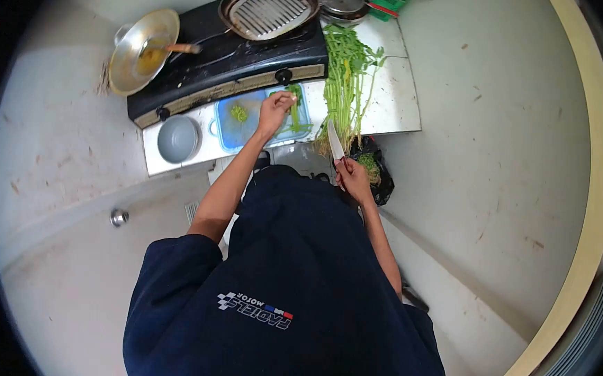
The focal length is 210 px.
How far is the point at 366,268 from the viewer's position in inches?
12.57

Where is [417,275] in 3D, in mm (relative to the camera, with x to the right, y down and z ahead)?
(505, 385, 776)

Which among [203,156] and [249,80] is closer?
[249,80]

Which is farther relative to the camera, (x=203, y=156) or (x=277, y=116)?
(x=203, y=156)

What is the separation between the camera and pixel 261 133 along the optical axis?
0.496m

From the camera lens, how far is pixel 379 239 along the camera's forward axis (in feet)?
1.554

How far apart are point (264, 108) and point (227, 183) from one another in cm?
22.1

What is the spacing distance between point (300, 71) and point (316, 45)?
0.099 m

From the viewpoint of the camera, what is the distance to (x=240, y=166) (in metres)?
0.445

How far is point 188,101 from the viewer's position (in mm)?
583

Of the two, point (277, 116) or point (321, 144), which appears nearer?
point (277, 116)

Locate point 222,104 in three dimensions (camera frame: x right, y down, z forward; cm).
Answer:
(-26.9, -28.1, 64.2)

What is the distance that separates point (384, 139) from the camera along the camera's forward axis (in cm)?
110.7

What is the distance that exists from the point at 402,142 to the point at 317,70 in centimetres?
53.3

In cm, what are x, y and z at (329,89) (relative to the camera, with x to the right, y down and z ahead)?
(8.7, -32.4, 64.3)

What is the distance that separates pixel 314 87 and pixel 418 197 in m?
0.592

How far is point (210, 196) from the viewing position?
40.5 cm

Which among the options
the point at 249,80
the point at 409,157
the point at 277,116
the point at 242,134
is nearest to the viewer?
the point at 277,116

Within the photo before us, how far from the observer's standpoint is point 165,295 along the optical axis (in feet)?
0.577

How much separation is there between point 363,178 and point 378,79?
0.413m

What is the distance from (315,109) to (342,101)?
9.7cm

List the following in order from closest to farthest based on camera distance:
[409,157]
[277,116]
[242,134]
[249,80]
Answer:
1. [277,116]
2. [249,80]
3. [242,134]
4. [409,157]

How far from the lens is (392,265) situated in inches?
17.26
